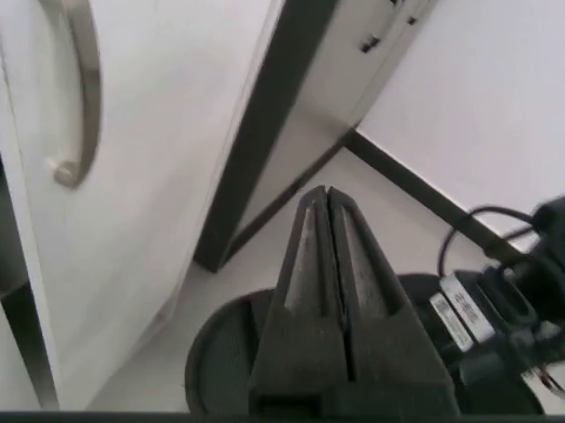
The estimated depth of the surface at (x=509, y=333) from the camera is 7 in.
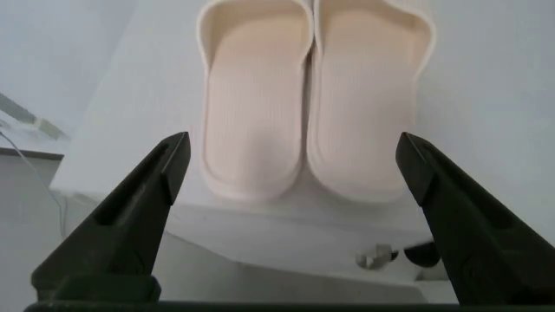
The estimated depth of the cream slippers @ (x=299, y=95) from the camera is 9 in.
